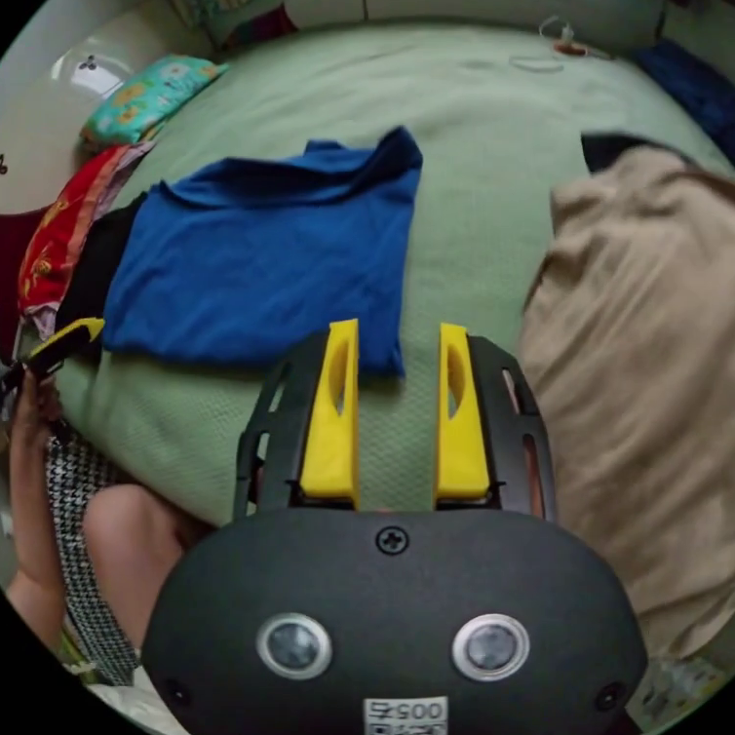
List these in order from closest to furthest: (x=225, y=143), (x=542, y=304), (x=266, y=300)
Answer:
(x=542, y=304) < (x=266, y=300) < (x=225, y=143)

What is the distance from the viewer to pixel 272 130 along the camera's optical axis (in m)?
0.389

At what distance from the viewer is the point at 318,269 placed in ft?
0.948

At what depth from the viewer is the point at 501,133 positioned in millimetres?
285

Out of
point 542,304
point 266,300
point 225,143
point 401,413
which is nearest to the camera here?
point 542,304

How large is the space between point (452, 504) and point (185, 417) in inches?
13.28

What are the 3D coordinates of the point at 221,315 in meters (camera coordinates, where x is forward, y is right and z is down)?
(0.303, -0.178, -0.058)

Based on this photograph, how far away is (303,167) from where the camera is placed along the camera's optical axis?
307mm

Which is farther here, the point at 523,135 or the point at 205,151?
the point at 205,151

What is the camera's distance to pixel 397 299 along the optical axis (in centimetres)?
25.8

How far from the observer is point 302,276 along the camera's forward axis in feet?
0.957

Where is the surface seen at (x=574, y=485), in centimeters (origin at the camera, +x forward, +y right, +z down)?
(10.1, 9.7, 6.1)

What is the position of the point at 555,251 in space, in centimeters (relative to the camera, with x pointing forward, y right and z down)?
(15.8, 13.8, -8.4)

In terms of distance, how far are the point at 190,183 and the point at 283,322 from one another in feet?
1.187

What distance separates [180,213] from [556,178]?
58.5 centimetres

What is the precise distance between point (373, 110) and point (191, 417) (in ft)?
1.835

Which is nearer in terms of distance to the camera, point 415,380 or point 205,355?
point 415,380

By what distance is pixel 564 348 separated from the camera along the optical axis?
0.431ft

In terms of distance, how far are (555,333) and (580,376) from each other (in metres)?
0.039

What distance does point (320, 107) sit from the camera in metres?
0.383

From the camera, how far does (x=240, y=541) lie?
50 mm

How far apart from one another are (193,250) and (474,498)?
44.6 centimetres

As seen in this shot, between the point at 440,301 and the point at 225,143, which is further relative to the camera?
the point at 225,143
